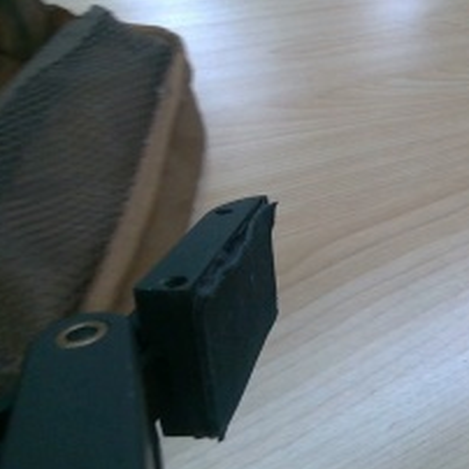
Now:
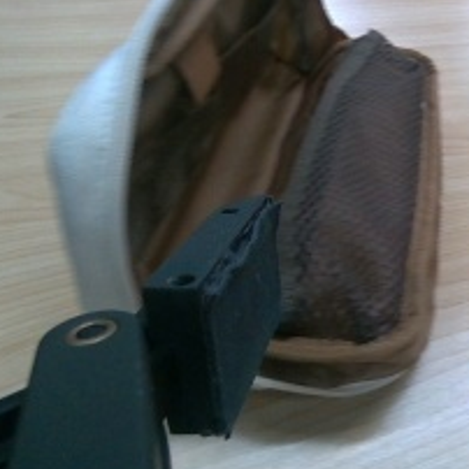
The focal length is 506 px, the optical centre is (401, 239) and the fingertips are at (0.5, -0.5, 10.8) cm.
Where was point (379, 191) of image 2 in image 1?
[62, 204]
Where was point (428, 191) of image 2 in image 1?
[143, 196]
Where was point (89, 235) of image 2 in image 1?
out of view
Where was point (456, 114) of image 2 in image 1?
[235, 98]
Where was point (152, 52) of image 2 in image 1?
out of view
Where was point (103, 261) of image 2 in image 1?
out of view
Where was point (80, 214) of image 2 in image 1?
out of view
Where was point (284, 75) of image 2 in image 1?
[6, 69]
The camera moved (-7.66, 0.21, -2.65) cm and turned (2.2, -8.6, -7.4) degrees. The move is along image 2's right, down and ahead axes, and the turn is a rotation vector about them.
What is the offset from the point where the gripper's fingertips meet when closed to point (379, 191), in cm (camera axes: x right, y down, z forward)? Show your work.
Same point in image 1: (62, 204)
Lens distortion: small
Corrected for the turn = (62, 204) rotated by (-2.2, 8.6, 7.4) degrees = (169, 190)
Disparity in x = 169 − 379 = -210 px
Pixels from centre = 169 − 401 = -232 px
Depth = (focal length × move right − pixels from centre × move ahead) / disparity = (506 × (-7.66) − (-232) × (-2.65)) / (-210) = (-3875.96 − 614.8) / (-210) = -4490.76 / (-210) = 21.4 cm
Right of the camera = (x − centre x) × depth / focal length = (379 − 401) × 21.4 / 506 = -0.9 cm
Down from the camera = (y − centre y) × depth / focal length = (191 − 239) × 21.4 / 506 = -2.0 cm
From the fingertips = (right, down, depth) − fingertips = (-0.9, -2.0, 21.4) − (0.5, -0.5, 10.8) = (-1.4, -1.5, 10.6) cm
If I closed now, would that point be between the fingertips? no
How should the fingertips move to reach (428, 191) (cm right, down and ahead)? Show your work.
Same point in image 1: (143, 196)
Lens distortion: small
Corrected for the turn = (143, 196) rotated by (-2.2, 8.6, 7.4) degrees = (239, 191)
Disparity in x = 239 − 428 = -189 px
Pixels from centre = 239 − 401 = -162 px
Depth = (focal length × move right − pixels from centre × move ahead) / disparity = (506 × (-7.66) − (-162) × (-2.65)) / (-189) = (-3875.96 − 429.3) / (-189) = -4305.26 / (-189) = 22.8 cm
Right of the camera = (x − centre x) × depth / focal length = (428 − 401) × 22.8 / 506 = 1.2 cm
Down from the camera = (y − centre y) × depth / focal length = (191 − 239) × 22.8 / 506 = -2.2 cm
From the fingertips = (right, down, depth) − fingertips = (1.2, -2.2, 22.8) − (0.5, -0.5, 10.8) = (0.7, -1.7, 12.0) cm
If I closed now, would that point be between the fingertips? no
